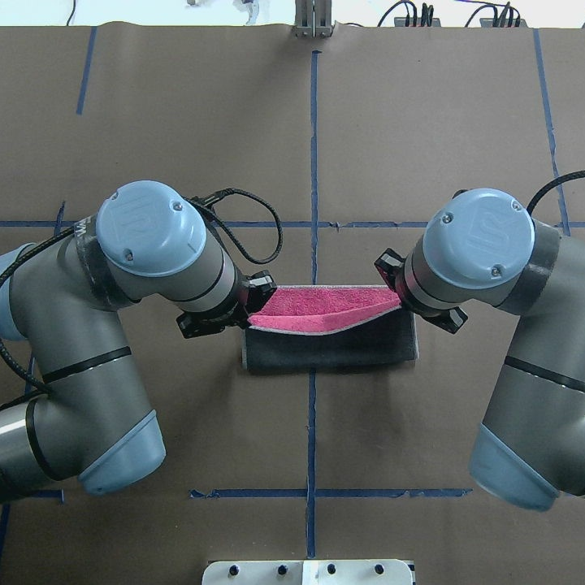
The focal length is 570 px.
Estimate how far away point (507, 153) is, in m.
0.94
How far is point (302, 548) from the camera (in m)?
0.73
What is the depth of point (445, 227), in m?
0.43
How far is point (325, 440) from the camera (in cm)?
78.2
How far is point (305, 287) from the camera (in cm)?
85.5
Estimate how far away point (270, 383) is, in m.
0.81
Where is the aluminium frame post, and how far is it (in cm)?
(313, 18), 99.2 cm
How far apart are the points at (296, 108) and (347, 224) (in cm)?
24.0
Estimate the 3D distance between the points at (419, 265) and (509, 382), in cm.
12.6
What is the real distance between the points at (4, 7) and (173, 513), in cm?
110.4
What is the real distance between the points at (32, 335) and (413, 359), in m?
0.51
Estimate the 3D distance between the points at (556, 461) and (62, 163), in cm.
85.5
